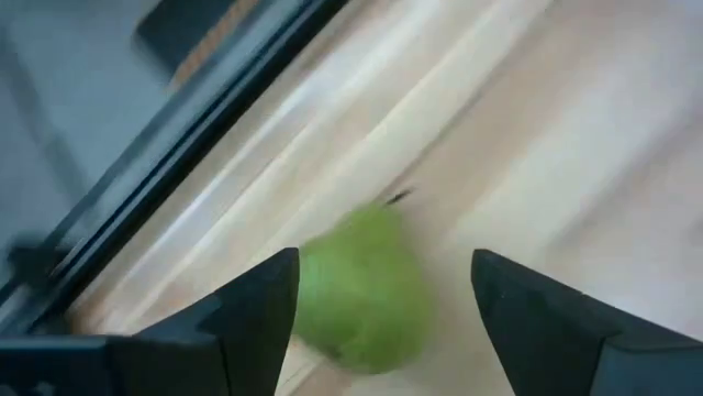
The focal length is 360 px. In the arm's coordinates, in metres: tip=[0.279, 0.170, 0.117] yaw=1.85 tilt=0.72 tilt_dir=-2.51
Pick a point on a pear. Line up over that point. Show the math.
Pear: pixel (363, 292)
Spot straight below the gripper: (427, 288)
Gap right in the image ≈ -0.026 m
Gap up in the image ≈ -0.004 m
Image right, in the arm's axes = (cos(yaw), sin(yaw)) = (cos(1.85), sin(1.85)) = (-0.276, 0.961)
Image up, in the arm's axes = (-sin(yaw), cos(yaw)) = (-0.961, -0.276)
Move = gap right * image right + gap up * image up = -0.026 * (-0.276, 0.961) + (-0.004) * (-0.961, -0.276) = (0.011, -0.024) m
New position = tip + move = (0.279, 0.170) + (0.011, -0.024) = (0.290, 0.146) m
Distance to move = sqrt(0.011^2 + (-0.024)^2) = 0.026 m
Lined up to begin with (within 0.02 m)? 0.026 >= 0.02, so no
